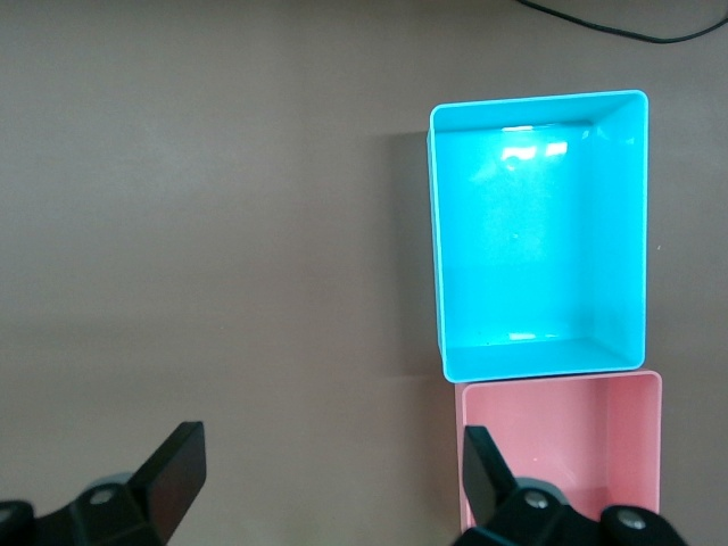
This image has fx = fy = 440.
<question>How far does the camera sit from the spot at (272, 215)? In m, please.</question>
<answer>Depth: 0.598 m.</answer>
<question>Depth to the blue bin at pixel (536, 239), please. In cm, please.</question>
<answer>That's 59.8 cm.</answer>
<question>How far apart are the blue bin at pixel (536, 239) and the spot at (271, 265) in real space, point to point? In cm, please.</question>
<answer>Somewhere around 36.4 cm.</answer>
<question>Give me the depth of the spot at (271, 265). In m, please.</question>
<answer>It's 0.607 m away.</answer>
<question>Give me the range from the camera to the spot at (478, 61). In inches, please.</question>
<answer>22.5 in or so.</answer>
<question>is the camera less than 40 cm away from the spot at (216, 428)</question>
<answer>no</answer>
